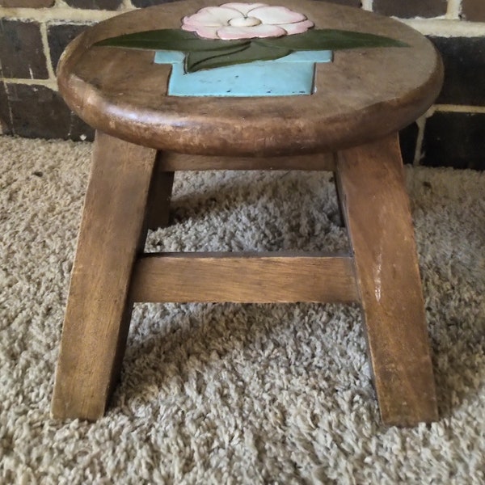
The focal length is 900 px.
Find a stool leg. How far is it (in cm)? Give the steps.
Pixel: (388, 280)
Opposite edges: (366, 145), (410, 423)
Size in the image = √((410 − 366)² + (423 − 145)²) = 281 px
Physical size ≈ 20.5 cm
Depth = focal length × physical size / size in the image = 900 × 20.5 / 281 = 65.7 cm
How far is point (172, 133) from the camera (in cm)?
59.0
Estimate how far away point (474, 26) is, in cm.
92.3
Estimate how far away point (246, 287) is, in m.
0.674
